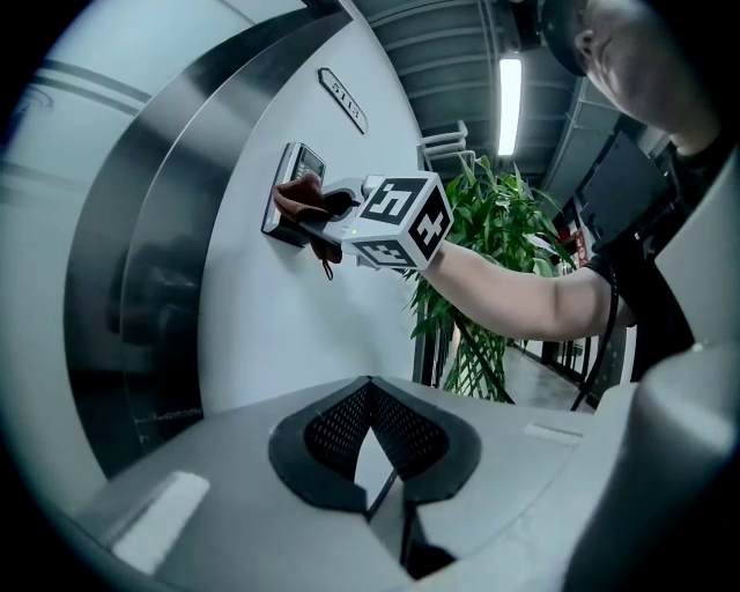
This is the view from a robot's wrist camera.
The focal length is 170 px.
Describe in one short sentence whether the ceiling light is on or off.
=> The ceiling light is on.
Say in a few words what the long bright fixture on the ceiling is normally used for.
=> Lighting the indoor space
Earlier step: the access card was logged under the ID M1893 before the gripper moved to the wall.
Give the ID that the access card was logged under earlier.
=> The access card was logged under the ID M1893.
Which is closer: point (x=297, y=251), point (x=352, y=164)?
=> Point (x=297, y=251).
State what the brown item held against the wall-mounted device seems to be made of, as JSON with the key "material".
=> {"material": "leather"}
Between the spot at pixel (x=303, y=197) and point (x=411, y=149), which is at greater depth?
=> Point (x=411, y=149).
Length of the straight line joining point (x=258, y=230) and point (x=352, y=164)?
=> 36.5 cm.
